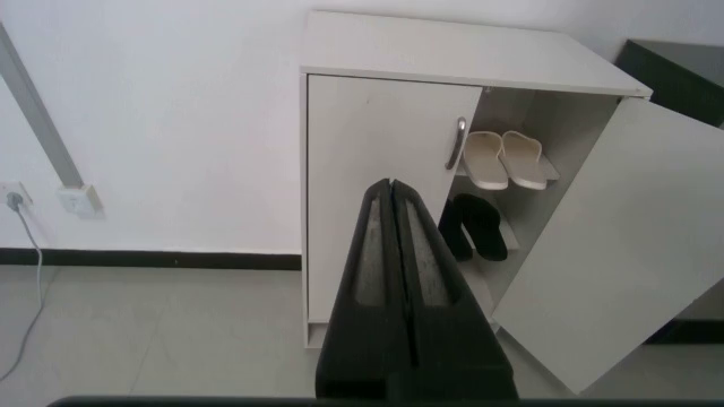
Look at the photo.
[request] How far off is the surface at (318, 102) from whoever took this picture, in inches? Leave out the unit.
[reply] 17.2
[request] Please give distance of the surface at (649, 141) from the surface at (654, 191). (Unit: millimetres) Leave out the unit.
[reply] 70
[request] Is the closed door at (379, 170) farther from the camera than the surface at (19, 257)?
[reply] No
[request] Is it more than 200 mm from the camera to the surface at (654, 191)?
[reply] Yes
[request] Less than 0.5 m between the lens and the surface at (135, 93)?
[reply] No
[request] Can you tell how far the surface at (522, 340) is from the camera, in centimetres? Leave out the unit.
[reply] 79.5
